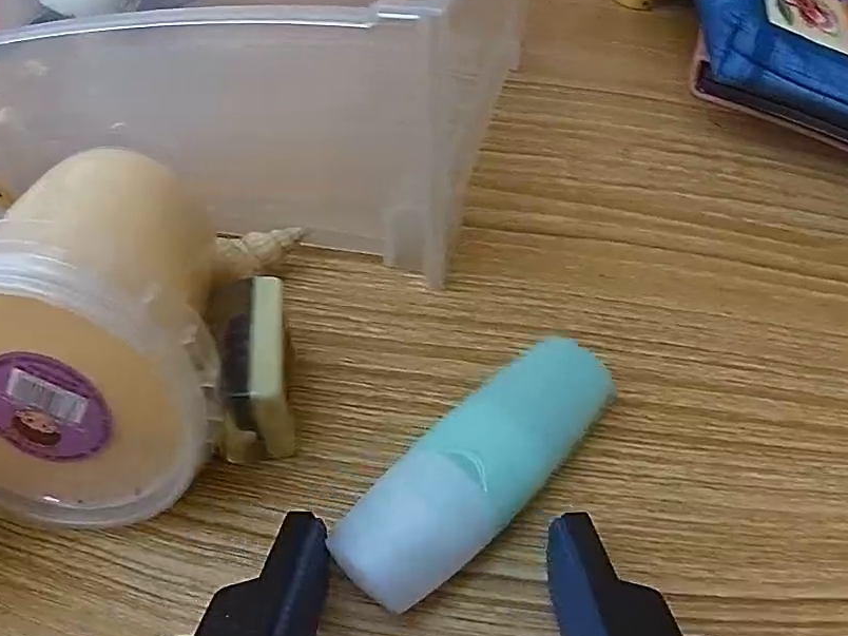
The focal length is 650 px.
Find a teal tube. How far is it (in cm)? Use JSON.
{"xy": [476, 464], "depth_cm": 11.7}
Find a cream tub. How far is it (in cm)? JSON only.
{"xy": [64, 390], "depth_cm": 10.3}
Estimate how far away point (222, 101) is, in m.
0.142
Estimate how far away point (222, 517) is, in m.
0.133
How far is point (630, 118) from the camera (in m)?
0.231
